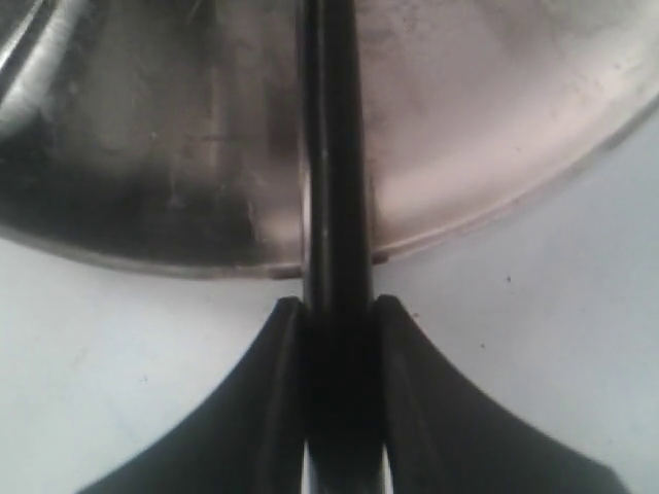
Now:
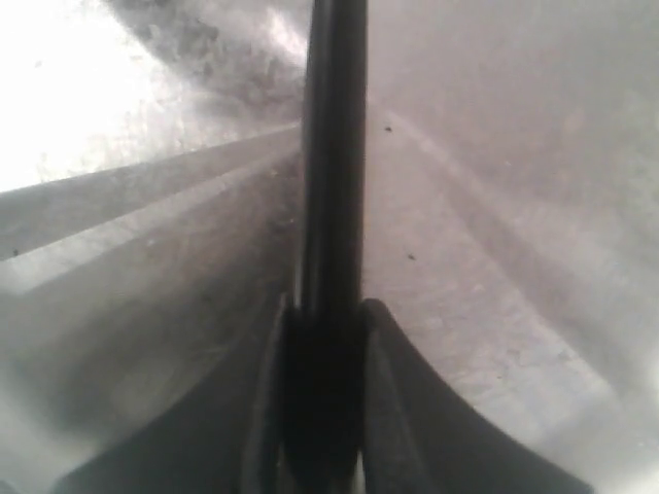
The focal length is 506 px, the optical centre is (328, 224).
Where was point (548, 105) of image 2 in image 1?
out of view
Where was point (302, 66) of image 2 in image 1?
out of view
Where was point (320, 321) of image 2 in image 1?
moved
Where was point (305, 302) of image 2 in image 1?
moved
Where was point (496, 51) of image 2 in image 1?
out of view
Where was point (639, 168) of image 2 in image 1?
out of view
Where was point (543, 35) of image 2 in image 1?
out of view
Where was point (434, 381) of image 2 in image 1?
on the gripper
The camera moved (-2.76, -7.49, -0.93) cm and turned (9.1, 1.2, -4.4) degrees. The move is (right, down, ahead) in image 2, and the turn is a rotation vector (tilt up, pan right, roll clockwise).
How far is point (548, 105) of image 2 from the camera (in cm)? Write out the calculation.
Match in image 1: out of view, so can't triangulate
Depth by eye ~ 14.1 cm
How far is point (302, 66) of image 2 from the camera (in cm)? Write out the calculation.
Match in image 1: out of view, so can't triangulate
Depth by eye ~ 13.7 cm
